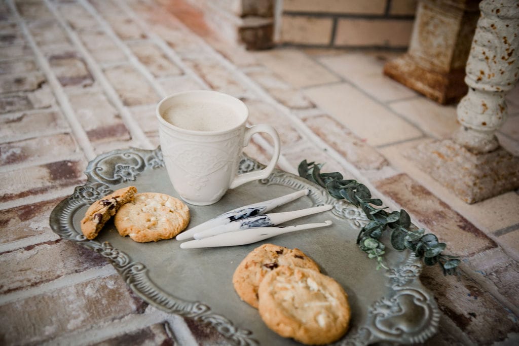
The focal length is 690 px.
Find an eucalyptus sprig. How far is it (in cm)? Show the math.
Location: (382, 222)
Edges: (299, 164), (453, 273)
Size in pixels = √((453 − 299)² + (273 − 164)²) = 189 px
Real size ≈ 18.8 cm
Distance from the camera = focal length × real size / size in pixels = 690 × 18.8 / 189 = 68.6 cm
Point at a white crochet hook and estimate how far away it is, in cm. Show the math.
Location: (247, 235)
Edges: (180, 246), (331, 222)
Size in pixels = √((331 − 180)² + (246 − 222)²) = 153 px
Real size ≈ 14.8 cm
Distance from the camera = focal length × real size / size in pixels = 690 × 14.8 / 153 = 66.7 cm
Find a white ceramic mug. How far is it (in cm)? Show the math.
Location: (207, 144)
Edges: (184, 92), (228, 189)
Size in pixels = √((228 − 184)² + (189 − 92)²) = 107 px
Real size ≈ 10.8 cm
Distance from the camera = focal length × real size / size in pixels = 690 × 10.8 / 107 = 69.6 cm
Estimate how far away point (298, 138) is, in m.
1.02
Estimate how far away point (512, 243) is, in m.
0.83
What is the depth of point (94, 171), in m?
0.75
